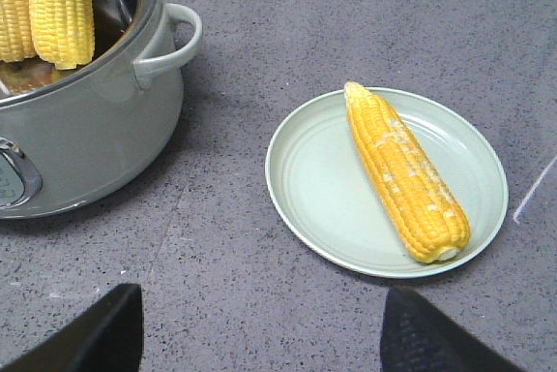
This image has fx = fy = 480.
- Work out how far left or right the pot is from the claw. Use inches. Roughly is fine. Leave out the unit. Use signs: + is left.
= 6
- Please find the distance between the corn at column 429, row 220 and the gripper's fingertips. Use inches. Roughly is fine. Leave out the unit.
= 10
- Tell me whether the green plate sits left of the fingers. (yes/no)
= No
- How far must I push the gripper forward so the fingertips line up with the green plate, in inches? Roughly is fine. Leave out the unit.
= 11
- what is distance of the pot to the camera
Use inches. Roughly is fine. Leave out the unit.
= 12
